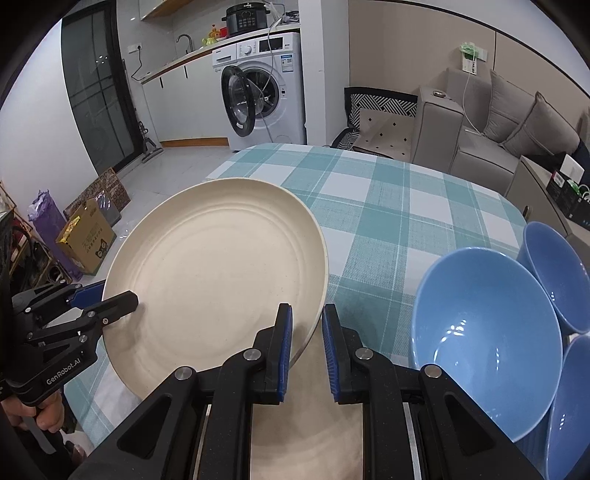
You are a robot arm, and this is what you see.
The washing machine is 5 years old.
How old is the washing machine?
5 years
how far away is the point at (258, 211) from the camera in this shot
19.5 centimetres.
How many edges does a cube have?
12 edges
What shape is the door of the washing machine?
Round
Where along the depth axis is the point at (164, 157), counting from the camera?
175.8 centimetres.
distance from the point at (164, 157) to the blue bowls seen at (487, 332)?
246.8 centimetres.
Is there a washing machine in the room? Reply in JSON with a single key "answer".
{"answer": "yes"}
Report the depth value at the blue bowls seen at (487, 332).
17.0 centimetres.
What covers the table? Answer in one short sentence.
The table is covered with a checked cloth.
